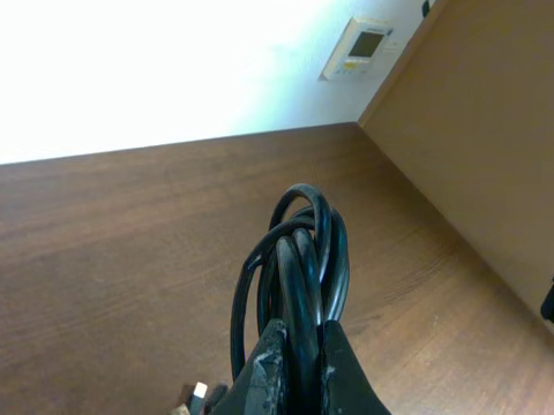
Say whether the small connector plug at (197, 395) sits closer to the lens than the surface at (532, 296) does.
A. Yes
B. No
A.

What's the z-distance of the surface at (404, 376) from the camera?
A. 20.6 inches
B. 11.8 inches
A.

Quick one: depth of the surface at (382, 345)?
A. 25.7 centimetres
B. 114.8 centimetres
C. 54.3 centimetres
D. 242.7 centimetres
C.

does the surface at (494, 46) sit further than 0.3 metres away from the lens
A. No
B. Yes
B.

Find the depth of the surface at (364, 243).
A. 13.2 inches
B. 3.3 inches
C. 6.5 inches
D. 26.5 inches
D.

